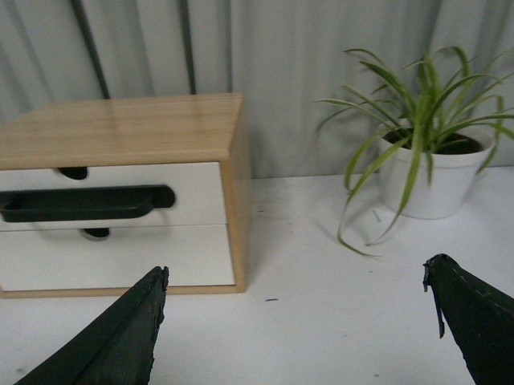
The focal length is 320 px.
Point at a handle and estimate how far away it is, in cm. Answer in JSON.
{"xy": [81, 201], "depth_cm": 34.4}
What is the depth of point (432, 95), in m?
0.497
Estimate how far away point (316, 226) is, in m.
0.565
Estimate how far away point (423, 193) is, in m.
0.531
